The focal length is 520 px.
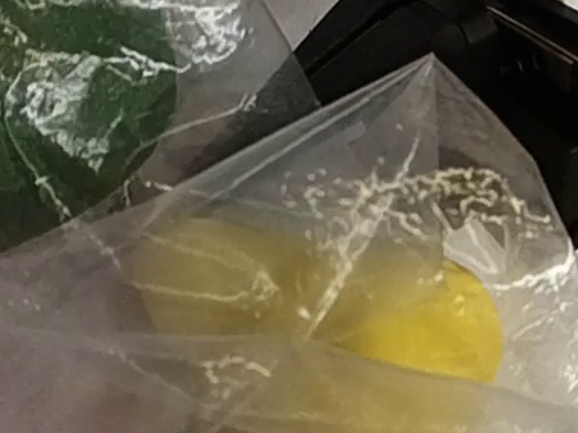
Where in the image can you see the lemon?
[406,323]

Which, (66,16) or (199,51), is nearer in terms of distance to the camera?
(66,16)

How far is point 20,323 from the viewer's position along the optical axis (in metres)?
0.11

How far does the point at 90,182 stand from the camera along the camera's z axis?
0.13 m

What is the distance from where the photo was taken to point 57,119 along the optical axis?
12.7cm

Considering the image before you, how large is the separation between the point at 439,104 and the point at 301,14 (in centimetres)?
12.1

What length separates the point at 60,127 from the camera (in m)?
0.13

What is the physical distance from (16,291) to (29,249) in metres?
0.01

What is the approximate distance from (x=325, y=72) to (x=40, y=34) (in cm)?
8.3

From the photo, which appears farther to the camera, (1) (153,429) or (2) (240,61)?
(2) (240,61)

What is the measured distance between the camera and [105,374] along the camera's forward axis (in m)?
0.11

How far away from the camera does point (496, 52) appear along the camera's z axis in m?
0.11

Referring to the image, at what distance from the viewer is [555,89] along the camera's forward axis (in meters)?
0.10

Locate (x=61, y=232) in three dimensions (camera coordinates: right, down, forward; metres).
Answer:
(-0.057, 0.004, 0.120)

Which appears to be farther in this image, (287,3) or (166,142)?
(287,3)

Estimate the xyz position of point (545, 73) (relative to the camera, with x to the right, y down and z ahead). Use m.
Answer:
(0.057, -0.032, 0.103)

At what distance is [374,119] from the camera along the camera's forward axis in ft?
0.35

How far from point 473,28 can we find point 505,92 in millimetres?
20
